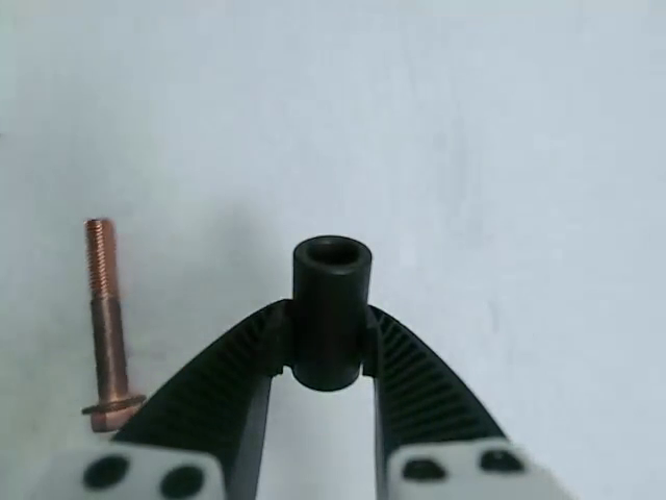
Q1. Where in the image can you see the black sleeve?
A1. (331, 302)

